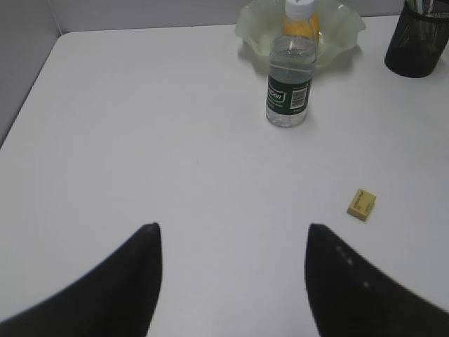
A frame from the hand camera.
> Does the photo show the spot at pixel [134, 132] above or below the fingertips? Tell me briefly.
The spot at pixel [134, 132] appears above the fingertips in the photo.
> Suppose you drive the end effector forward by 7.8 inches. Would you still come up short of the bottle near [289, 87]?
Yes.
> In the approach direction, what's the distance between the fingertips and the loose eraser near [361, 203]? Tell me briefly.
Looks like 9.8 inches.
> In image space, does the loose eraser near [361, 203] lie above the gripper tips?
Yes.
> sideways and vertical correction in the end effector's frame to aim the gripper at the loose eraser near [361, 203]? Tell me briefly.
You'd move 5.9 inches right and 4.5 inches down.
